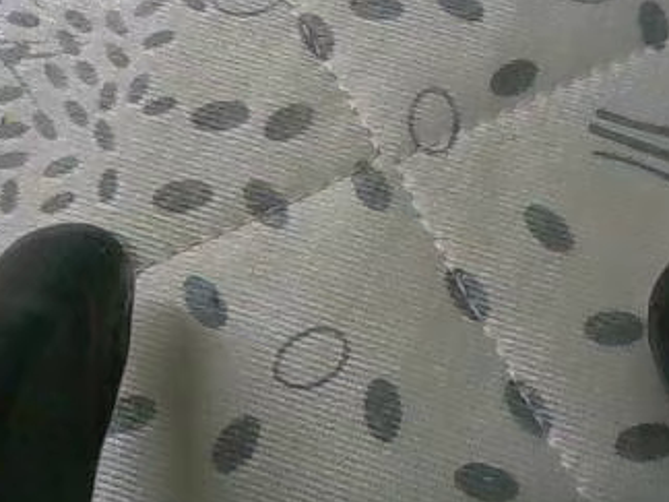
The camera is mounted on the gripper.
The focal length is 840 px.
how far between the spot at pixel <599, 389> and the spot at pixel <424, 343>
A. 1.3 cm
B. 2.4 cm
B. 2.4 cm
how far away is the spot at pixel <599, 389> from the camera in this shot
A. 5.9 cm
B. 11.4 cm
B. 11.4 cm
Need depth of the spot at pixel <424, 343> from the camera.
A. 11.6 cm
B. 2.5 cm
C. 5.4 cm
A. 11.6 cm
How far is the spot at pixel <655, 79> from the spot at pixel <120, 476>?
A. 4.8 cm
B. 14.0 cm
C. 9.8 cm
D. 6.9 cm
C. 9.8 cm
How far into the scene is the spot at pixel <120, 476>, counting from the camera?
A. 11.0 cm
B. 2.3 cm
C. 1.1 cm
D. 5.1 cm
A. 11.0 cm
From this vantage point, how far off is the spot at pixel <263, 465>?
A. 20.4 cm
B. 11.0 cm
B. 11.0 cm
